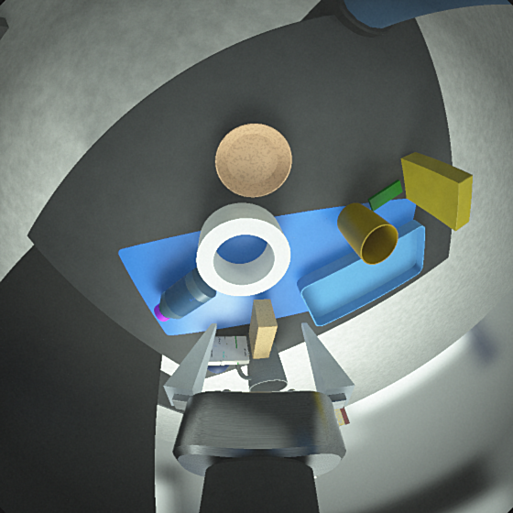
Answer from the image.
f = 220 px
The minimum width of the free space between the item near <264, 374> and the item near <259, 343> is 0.9 inches.
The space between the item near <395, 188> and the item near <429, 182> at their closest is 0.4 inches.
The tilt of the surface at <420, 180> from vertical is 0°.
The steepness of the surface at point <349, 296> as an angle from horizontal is 1°.
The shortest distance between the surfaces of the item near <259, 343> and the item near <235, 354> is 0.4 inches.
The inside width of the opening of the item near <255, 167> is 3.3 inches.
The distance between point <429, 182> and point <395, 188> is 2.5 inches.
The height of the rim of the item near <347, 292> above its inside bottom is 0.9 inches.
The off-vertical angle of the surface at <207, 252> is 90°.
